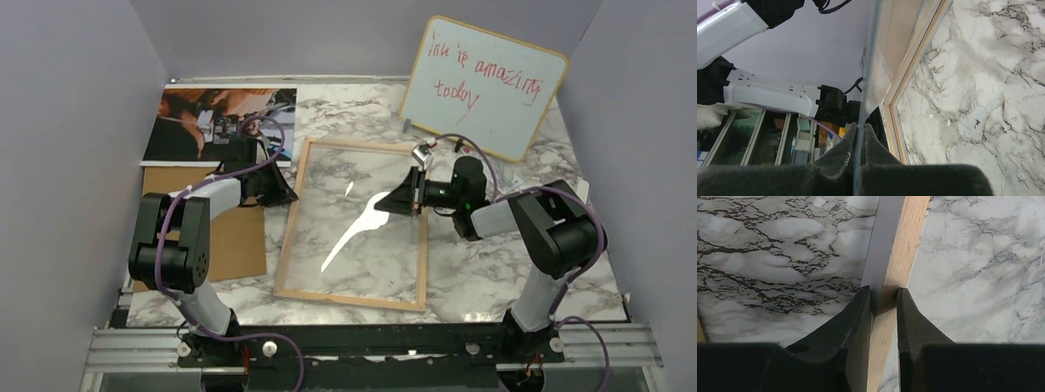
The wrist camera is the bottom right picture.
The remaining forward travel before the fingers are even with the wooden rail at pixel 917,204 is 24 mm.
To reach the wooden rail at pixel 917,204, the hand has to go right.
